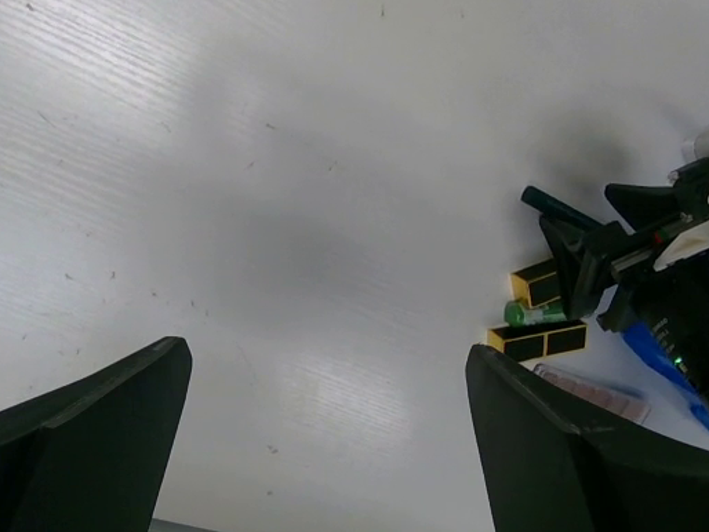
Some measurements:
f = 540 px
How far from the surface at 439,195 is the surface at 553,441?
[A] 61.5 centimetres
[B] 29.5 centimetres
B
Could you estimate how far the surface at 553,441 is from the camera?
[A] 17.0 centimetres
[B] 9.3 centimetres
B
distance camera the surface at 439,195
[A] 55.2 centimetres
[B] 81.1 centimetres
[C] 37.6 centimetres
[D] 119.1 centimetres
C
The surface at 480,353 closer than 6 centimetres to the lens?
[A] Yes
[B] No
B
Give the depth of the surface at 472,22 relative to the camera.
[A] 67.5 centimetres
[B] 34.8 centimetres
B
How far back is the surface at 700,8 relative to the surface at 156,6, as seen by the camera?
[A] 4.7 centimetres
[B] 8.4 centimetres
B
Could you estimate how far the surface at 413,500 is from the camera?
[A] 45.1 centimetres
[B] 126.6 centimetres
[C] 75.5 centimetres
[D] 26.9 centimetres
A
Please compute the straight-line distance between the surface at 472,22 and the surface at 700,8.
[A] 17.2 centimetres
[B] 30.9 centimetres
A
